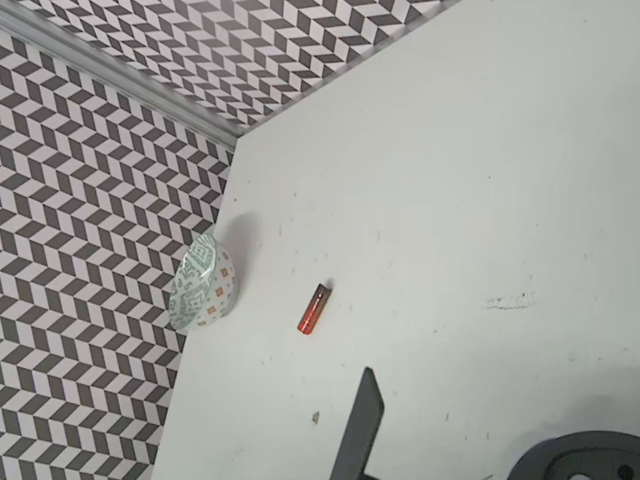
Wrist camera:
Question: Can you tell how far the table at pixel (606,204) is from the camera? Measure in cm.
Answer: 36.0 centimetres

Question: So how far away from us is the spot at pixel (635,1) in this picture? Measure in cm.
Answer: 39.6 centimetres

Question: i need the depth for the battery at pixel (313,306)
Measure in cm.
Answer: 51.5 centimetres

Question: The patterned bowl at pixel (203,284) is how far from the camera? Measure in cm.
Answer: 67.0 centimetres

Question: How far does the camera sit from the spot at pixel (81,428)? Measure in cm.
Answer: 68.4 centimetres

Question: Which one's further back, the spot at pixel (543,477) or the spot at pixel (397,199)?
Answer: the spot at pixel (397,199)

